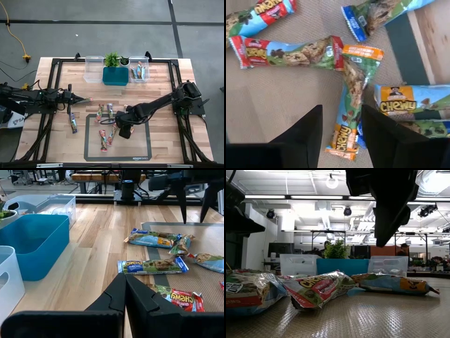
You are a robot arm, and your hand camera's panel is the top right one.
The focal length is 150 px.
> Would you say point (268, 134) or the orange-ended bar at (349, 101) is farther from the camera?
point (268, 134)
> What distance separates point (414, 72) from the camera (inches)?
about 6.9 in
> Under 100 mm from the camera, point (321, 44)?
no
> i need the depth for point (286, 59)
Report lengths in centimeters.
about 16.5 cm
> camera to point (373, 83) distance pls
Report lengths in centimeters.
about 18.2 cm
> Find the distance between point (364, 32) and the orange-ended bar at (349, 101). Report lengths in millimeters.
about 75 mm
